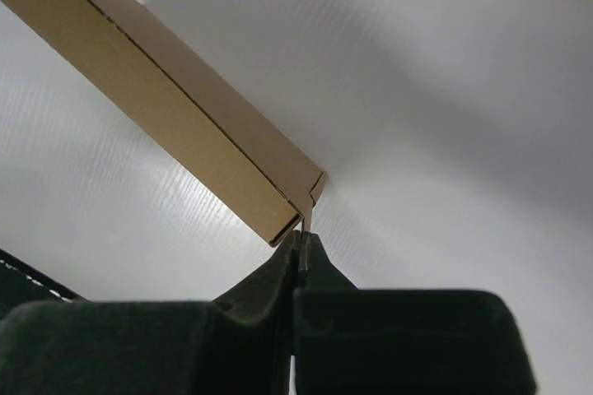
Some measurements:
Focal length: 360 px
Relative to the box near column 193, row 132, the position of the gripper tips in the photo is lower.
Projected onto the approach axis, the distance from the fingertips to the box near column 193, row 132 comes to 0.043 meters.
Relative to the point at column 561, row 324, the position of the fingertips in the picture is higher.
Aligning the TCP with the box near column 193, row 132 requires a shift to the left.
